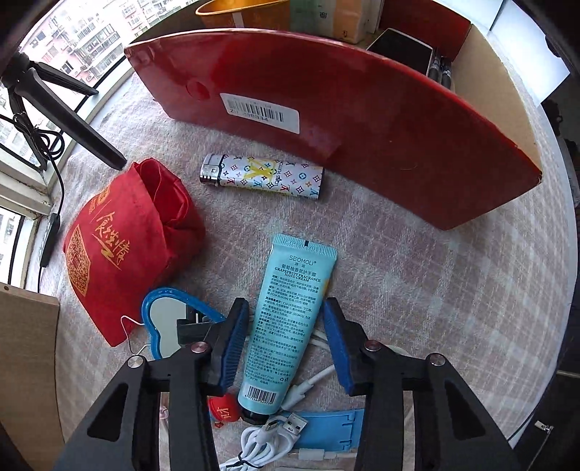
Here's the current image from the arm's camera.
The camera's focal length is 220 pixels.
- Order the spot at pixel (x=433, y=121) and the spot at pixel (x=358, y=301) by distance to the camera: which is closest?
- the spot at pixel (x=433, y=121)
- Looking at this photo, what's the depth of the spot at pixel (x=405, y=272)?
- 12.7 cm
- Assess if the spot at pixel (x=420, y=136) is at a larger distance from the camera than the spot at pixel (x=382, y=288).
- no
- Where along the depth axis is the spot at pixel (x=334, y=292), counting from the camera?
- 12.7 cm
- depth of the spot at pixel (x=458, y=236)
- 12.8 cm
- So how far is the spot at pixel (x=433, y=121) from the spot at pixel (x=382, y=288)?
- 9.8 cm
